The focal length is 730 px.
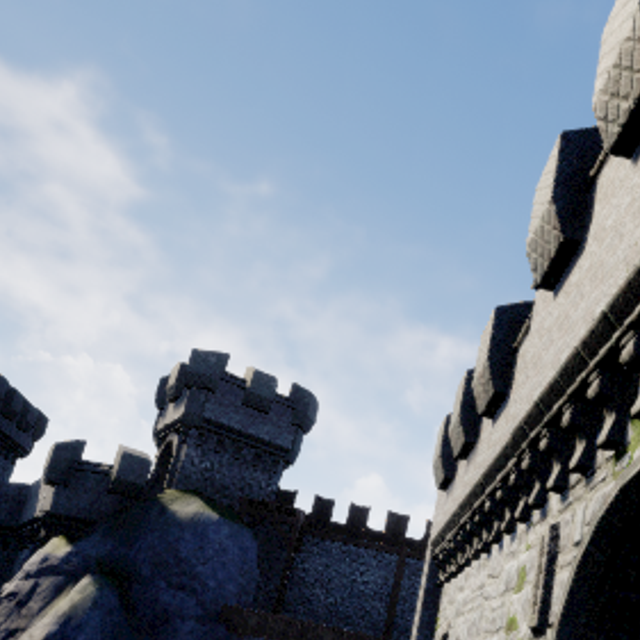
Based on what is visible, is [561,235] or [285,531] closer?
[561,235]

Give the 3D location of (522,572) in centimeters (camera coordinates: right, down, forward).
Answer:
(325, 407, 1096)

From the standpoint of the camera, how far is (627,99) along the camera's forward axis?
8286 millimetres

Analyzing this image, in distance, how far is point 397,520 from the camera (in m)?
36.6

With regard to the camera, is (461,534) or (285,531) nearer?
(461,534)

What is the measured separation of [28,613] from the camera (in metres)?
26.1

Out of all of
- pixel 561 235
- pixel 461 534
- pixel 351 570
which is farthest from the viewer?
pixel 351 570

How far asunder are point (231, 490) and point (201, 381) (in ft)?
17.5

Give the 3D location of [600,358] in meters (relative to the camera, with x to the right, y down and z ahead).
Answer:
(3.17, 0.49, 8.15)

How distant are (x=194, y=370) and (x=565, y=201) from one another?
26078 mm

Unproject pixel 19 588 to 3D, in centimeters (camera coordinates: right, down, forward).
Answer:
(-1166, 1055, 2732)

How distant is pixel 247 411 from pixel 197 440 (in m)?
2.87

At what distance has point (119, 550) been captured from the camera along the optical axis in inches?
1120

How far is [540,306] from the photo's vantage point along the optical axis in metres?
12.2

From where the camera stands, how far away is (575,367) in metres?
9.04

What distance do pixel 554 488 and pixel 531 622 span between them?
187cm

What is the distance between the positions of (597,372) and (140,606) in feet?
76.0

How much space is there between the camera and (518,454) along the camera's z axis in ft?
37.3

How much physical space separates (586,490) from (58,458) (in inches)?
1111

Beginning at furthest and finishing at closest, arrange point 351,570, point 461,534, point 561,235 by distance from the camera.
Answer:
point 351,570
point 461,534
point 561,235

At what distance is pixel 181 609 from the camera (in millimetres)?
26591

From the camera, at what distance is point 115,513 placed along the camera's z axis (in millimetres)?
30552
